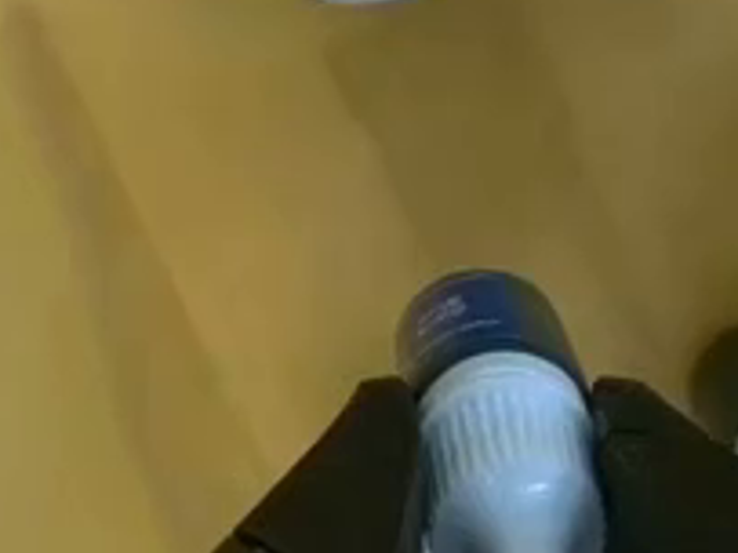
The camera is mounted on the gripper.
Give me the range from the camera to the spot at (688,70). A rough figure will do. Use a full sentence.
The spot at (688,70) sits 14 cm from the camera.
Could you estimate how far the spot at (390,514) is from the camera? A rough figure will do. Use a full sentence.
The distance between the lens and the spot at (390,514) is 8 cm.
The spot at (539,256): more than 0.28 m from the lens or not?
No.
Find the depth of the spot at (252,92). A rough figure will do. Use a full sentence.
The z-distance from the camera to the spot at (252,92) is 15 cm.
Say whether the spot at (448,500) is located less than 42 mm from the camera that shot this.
No.
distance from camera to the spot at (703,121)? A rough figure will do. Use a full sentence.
Seen from the camera, the spot at (703,121) lies at a depth of 15 cm.
